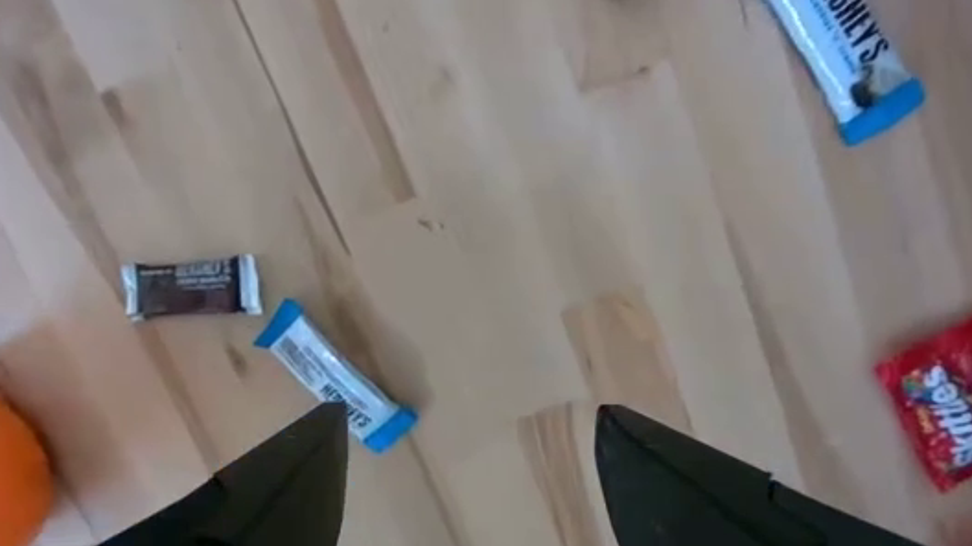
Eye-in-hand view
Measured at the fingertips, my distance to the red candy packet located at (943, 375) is 29.1 cm.
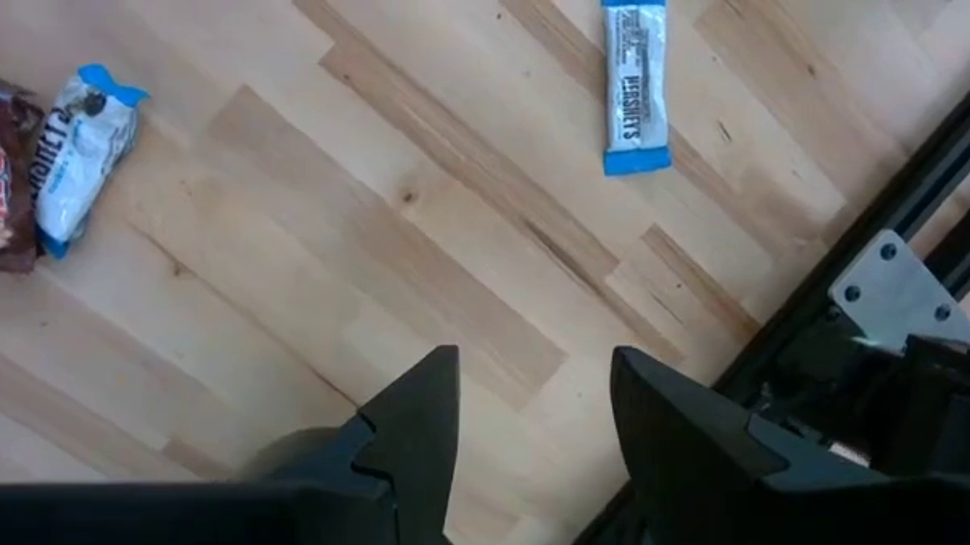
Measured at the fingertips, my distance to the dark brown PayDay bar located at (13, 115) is 25.6 cm.
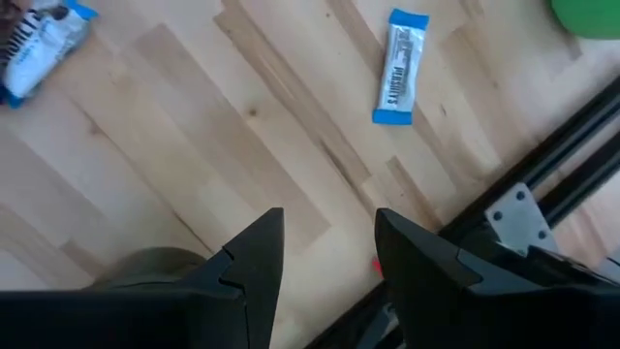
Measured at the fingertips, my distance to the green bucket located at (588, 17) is 31.7 cm.
